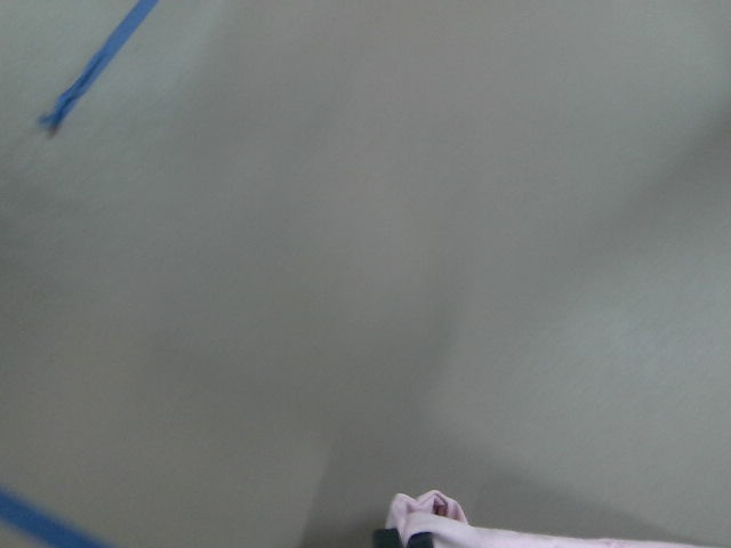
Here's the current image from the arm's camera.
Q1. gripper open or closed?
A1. looks closed, or nearly so

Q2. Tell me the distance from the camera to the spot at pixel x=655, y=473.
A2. 22.4 centimeters.

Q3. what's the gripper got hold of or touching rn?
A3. light pink fabric

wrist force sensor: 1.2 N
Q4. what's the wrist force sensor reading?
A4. The wrist force sensor reads 1.2 N.

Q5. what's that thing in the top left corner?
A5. a strip of blue tape

